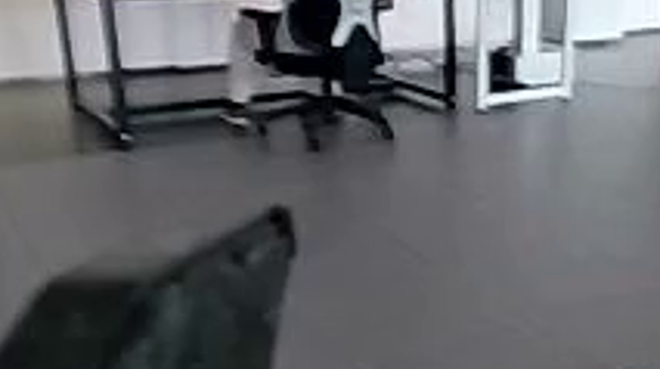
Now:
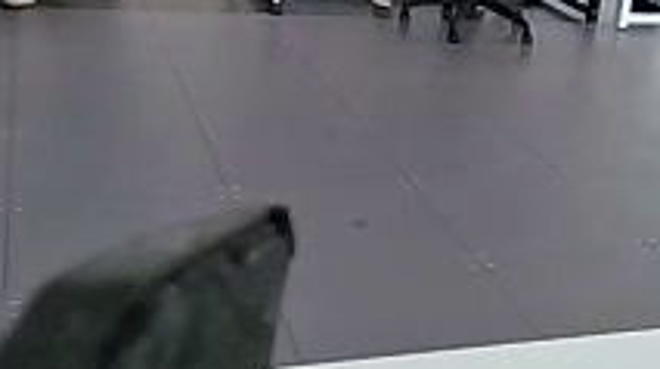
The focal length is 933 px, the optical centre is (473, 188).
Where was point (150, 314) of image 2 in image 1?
on the gripper
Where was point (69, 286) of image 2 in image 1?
on the gripper
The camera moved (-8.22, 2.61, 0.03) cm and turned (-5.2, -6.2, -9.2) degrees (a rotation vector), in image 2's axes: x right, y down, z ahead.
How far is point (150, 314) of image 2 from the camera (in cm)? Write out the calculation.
Same point in image 1: it moves with the camera, so can't triangulate
Depth by eye ≈ 6.9 cm
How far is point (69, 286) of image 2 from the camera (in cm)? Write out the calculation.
Same point in image 1: it moves with the camera, so can't triangulate
Depth by eye ≈ 7.1 cm
